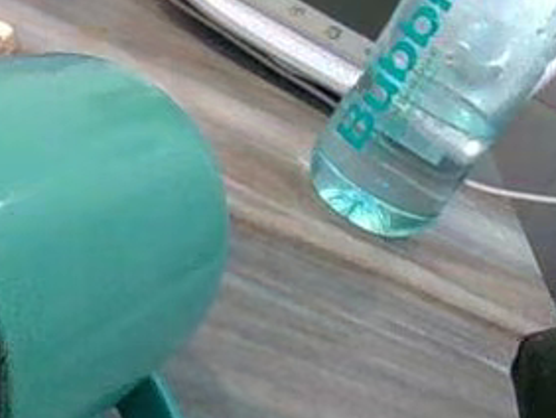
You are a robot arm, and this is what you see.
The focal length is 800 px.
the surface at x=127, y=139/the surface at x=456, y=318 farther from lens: the surface at x=456, y=318
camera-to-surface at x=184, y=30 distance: 50.0 centimetres
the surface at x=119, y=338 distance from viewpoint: 13.2 centimetres
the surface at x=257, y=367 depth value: 24.6 centimetres
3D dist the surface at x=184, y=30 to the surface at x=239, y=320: 28.1 centimetres
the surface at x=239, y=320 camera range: 26.4 centimetres
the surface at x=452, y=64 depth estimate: 34.7 centimetres
